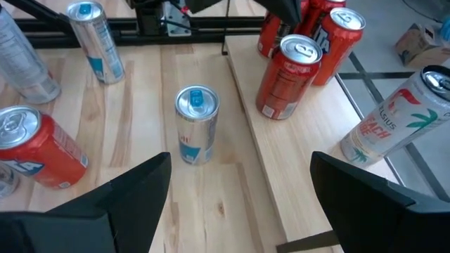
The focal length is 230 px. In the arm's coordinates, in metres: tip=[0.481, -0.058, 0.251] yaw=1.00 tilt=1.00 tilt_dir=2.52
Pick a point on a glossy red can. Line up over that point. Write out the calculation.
Glossy red can: pixel (294, 64)
Where the gripper would land: (217, 247)
Gap right in the image ≈ 0.080 m
Gap up in the image ≈ 0.173 m
Image right, in the arm's axes = (cos(yaw), sin(yaw)) = (cos(1.00), sin(1.00)) = (0.540, 0.841)
Image up, in the arm's axes = (-sin(yaw), cos(yaw)) = (-0.841, 0.540)
Move = gap right * image right + gap up * image up = 0.080 * (0.540, 0.841) + 0.173 * (-0.841, 0.540) = (-0.102, 0.161) m
Goal = tip + move = (0.481, -0.058) + (-0.102, 0.161) = (0.379, 0.103) m
Distance to move = sqrt((-0.102)^2 + 0.161^2) = 0.191 m
Lined up already (within 0.02 m)? 0.191 >= 0.02, so no
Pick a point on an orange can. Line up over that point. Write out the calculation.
Orange can: pixel (41, 153)
Where the gripper would land: (217, 247)
Gap right in the image ≈ -0.199 m
Gap up in the image ≈ 0.069 m
Image right, in the arm's axes = (cos(yaw), sin(yaw)) = (cos(1.00), sin(1.00)) = (0.540, 0.841)
Image up, in the arm's axes = (-sin(yaw), cos(yaw)) = (-0.841, 0.540)
Move = gap right * image right + gap up * image up = -0.199 * (0.540, 0.841) + 0.069 * (-0.841, 0.540) = (-0.165, -0.130) m
Goal = tip + move = (0.481, -0.058) + (-0.165, -0.130) = (0.316, -0.188) m
Distance to move = sqrt((-0.165)^2 + (-0.130)^2) = 0.210 m
Lined up already (within 0.02 m)? 0.210 >= 0.02, so no
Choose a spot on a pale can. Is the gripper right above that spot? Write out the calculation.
Pale can: pixel (411, 112)
Where the gripper would land: (217, 247)
Gap right in the image ≈ 0.196 m
Gap up in the image ≈ 0.104 m
Image right, in the arm's axes = (cos(yaw), sin(yaw)) = (cos(1.00), sin(1.00)) = (0.540, 0.841)
Image up, in the arm's axes = (-sin(yaw), cos(yaw)) = (-0.841, 0.540)
Move = gap right * image right + gap up * image up = 0.196 * (0.540, 0.841) + 0.104 * (-0.841, 0.540) = (0.018, 0.221) m
Goal = tip + move = (0.481, -0.058) + (0.018, 0.221) = (0.499, 0.163) m
Distance to move = sqrt(0.018^2 + 0.221^2) = 0.222 m
Lined up (within 0.02 m)? 0.222 >= 0.02, so no
